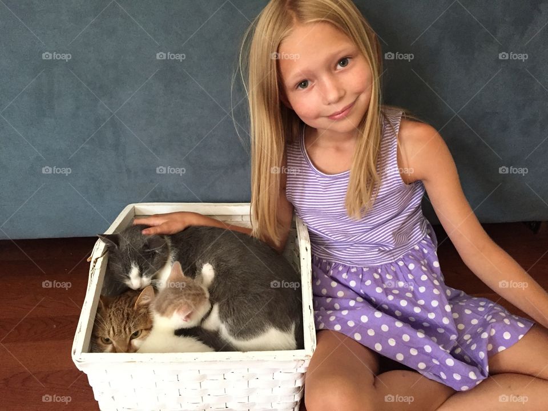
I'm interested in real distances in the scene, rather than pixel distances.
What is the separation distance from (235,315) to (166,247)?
0.83ft

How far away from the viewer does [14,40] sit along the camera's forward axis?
988mm

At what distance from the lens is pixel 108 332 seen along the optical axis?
92 cm

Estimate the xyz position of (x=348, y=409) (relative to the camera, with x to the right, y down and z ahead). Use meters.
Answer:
(0.13, 0.37, 0.77)

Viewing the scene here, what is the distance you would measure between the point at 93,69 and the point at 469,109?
37.7 inches

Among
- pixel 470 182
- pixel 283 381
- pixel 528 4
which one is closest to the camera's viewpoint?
pixel 283 381

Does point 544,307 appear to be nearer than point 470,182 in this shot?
Yes

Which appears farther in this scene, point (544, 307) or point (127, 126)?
point (127, 126)

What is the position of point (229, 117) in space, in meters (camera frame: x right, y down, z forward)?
(-0.11, -0.23, 1.10)

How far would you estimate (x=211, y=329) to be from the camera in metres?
0.96

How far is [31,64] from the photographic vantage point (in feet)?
3.34

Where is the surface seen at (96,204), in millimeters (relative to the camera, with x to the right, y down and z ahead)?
(-509, -2, 1221)

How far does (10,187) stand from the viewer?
1.18 metres

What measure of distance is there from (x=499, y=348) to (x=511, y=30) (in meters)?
0.74

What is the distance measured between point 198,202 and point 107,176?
0.26m

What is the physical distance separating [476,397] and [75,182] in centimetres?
110

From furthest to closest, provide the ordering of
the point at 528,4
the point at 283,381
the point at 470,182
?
the point at 470,182
the point at 528,4
the point at 283,381

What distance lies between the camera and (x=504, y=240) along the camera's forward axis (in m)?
1.46

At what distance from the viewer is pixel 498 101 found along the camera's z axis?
3.66 ft

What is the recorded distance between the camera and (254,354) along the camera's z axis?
0.80 metres

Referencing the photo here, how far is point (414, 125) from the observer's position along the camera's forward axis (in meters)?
0.95

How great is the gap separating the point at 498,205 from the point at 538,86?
35 centimetres

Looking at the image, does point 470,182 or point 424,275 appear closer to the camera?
point 424,275
